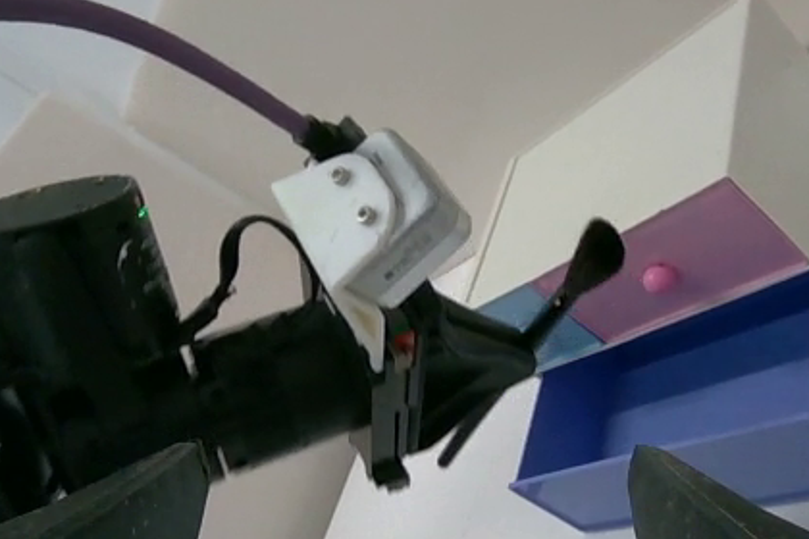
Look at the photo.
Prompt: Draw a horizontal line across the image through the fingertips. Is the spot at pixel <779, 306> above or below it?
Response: In the image, the spot at pixel <779, 306> is above the fingertips.

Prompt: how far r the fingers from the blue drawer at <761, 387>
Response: The blue drawer at <761, 387> lies roughly 40.5 cm from the fingertips.

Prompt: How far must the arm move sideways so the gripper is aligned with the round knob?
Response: With respect to the gripper tips, the lateral displacement of the round knob is 13.0 cm to the right.

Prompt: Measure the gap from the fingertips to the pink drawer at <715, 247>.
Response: The pink drawer at <715, 247> is located 31.9 cm from the end effector's fingertips.

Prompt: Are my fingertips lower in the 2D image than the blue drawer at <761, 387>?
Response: Yes.

